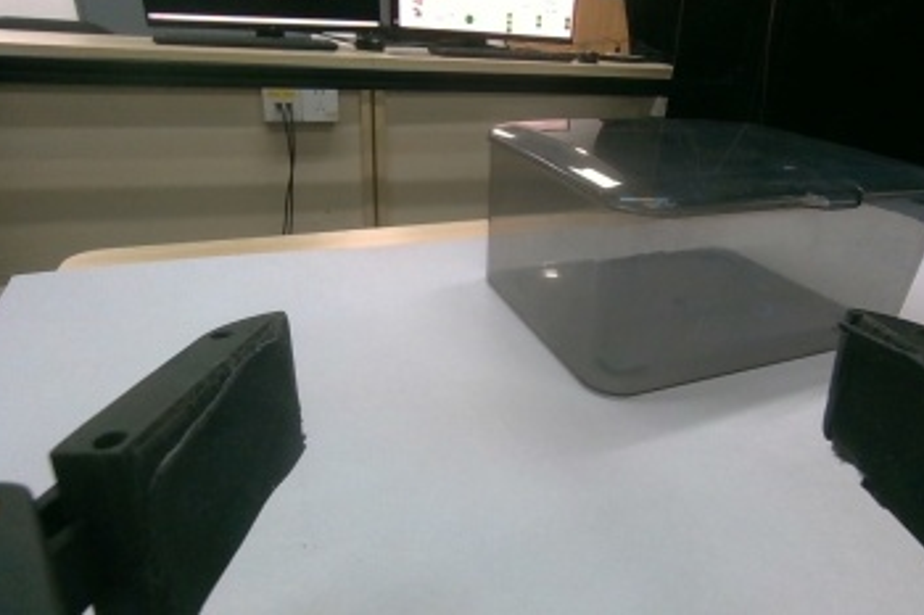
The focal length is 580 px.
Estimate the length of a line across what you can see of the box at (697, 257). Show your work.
Physical size: about 25.4 cm
Endpoints: (489, 257), (922, 257)
Size in the image = 922 - 489 = 433 px
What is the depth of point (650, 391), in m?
0.290
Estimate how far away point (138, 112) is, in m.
1.230
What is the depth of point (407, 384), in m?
0.284
